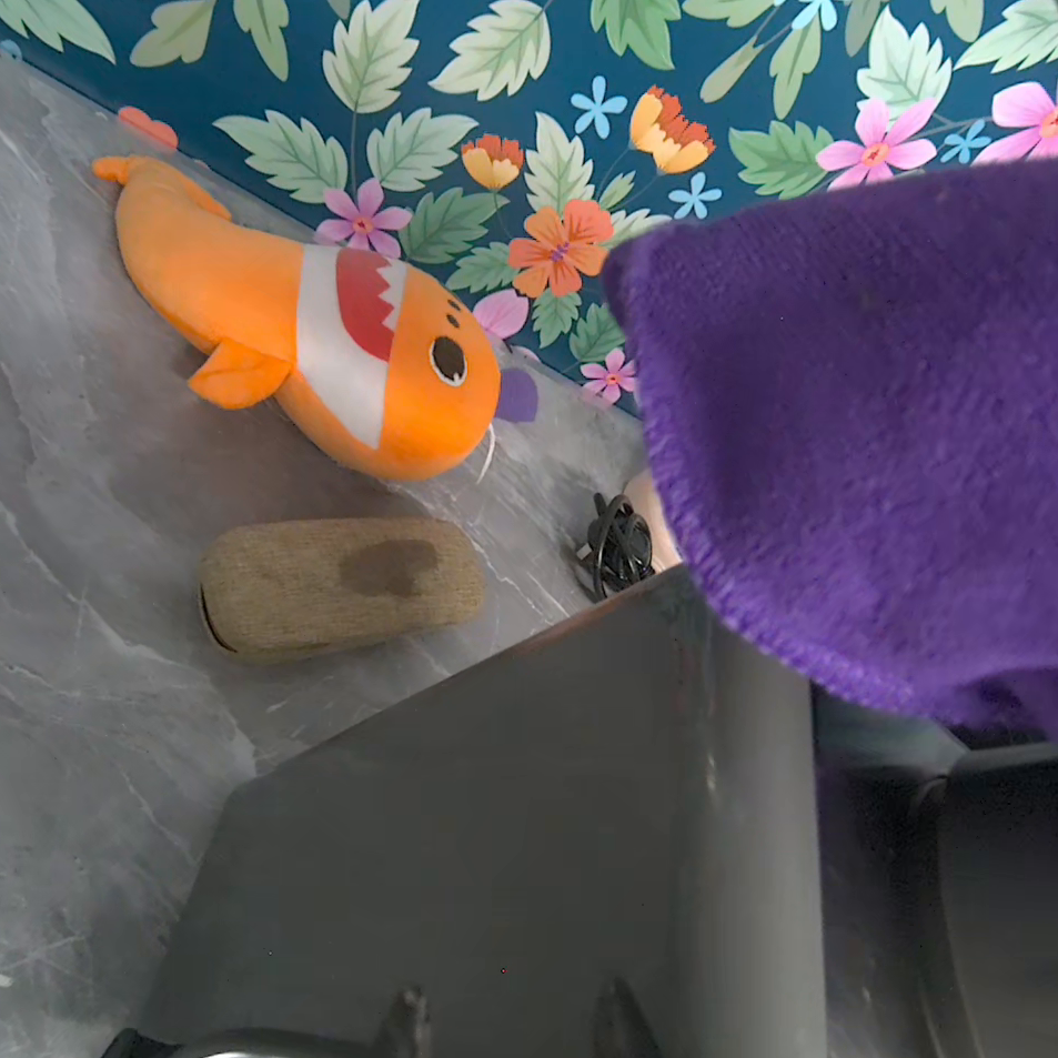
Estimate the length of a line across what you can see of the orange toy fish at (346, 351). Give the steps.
Actual size ≈ 19.1 cm
Opposite edges: (123, 259), (495, 414)
Size in pixels = √((495 - 123)² + (414 - 259)²) = 403 px
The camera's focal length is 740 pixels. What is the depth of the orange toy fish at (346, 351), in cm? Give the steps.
Distance = focal length · actual size / size in pixels = 740 · 19.1 / 403 = 35.1 cm
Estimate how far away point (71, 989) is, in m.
0.273
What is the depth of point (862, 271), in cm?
9.3
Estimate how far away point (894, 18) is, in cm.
41.7
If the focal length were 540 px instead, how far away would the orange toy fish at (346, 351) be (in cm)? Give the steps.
Distance = focal length · actual size / size in pixels = 540 · 19.1 / 403 = 25.6 cm
